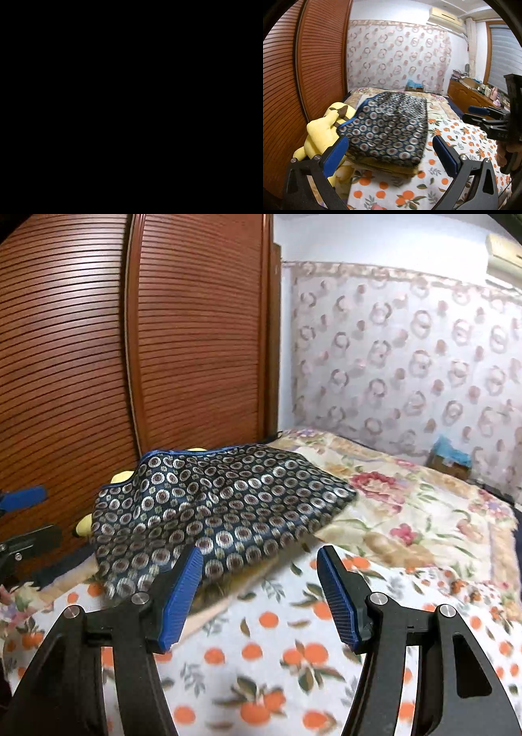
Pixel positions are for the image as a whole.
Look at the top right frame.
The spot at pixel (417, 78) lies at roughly 1952 mm from the camera.
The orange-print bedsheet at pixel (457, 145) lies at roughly 279 mm from the camera.
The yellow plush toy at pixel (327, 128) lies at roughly 348 mm from the camera.
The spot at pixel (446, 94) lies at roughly 2092 mm from the camera.
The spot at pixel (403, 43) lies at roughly 1615 mm from the camera.
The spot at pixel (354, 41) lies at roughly 1551 mm from the camera.
